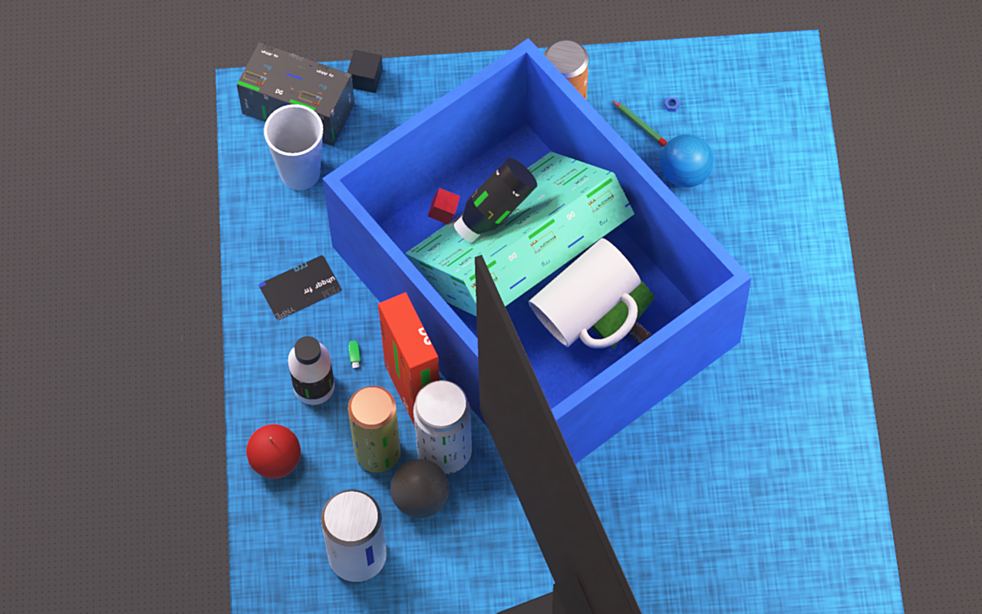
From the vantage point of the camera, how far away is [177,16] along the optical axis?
4.13 metres

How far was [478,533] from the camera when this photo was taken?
9.742ft

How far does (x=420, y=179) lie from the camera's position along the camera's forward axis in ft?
10.23

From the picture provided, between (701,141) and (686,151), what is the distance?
0.03 metres

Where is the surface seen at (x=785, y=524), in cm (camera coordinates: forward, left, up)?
(297.0, -33.4, -24.7)

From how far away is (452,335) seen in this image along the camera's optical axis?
2.91 metres

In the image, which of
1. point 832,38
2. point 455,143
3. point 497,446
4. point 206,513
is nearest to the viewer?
point 497,446

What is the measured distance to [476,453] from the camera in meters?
3.01

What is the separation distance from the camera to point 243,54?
4.09 m

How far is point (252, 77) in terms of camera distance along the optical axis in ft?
10.35

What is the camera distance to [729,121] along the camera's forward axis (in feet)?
10.51

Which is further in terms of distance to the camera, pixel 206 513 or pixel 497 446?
pixel 206 513

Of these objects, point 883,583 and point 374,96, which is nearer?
point 883,583

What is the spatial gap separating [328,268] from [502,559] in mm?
423

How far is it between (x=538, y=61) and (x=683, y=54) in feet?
0.90

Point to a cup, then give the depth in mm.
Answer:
[295,145], 3164 mm

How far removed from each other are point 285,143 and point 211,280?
80.5 cm

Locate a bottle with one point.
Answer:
(495, 199)

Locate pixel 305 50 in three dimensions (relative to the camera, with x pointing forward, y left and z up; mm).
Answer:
(4097, 290, 402)
